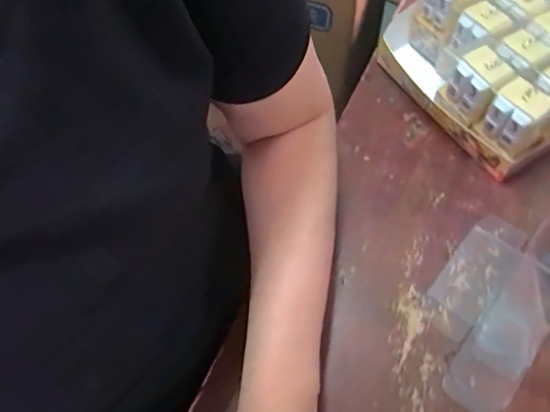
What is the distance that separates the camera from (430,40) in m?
0.498

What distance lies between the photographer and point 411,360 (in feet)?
1.211

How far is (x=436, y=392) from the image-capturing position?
1.169 feet

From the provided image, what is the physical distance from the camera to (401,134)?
481 millimetres

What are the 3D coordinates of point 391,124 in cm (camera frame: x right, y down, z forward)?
(12.5, -8.7, 48.6)

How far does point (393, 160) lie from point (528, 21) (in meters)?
0.192

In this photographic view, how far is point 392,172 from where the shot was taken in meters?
0.453

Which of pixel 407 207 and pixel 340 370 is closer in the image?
pixel 340 370

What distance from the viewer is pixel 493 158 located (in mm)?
427

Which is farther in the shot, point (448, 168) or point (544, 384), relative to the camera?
point (448, 168)

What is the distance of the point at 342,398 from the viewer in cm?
35.9

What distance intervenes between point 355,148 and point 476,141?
11.9 cm

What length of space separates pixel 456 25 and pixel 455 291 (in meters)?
0.272

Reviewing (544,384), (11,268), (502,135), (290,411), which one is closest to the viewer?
(11,268)

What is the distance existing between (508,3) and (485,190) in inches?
7.53

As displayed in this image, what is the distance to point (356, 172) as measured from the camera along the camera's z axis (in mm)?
466

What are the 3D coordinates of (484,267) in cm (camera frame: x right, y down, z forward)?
(18.8, 5.4, 40.2)

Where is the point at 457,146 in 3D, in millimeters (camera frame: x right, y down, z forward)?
(189, -62, 465)

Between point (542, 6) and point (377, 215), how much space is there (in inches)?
10.45

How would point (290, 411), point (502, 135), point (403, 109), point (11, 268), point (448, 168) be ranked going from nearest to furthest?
point (11, 268)
point (290, 411)
point (502, 135)
point (448, 168)
point (403, 109)

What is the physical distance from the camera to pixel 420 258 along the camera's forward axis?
0.414 m

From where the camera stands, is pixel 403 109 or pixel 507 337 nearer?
pixel 507 337

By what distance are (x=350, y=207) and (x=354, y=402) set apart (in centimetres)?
17.4
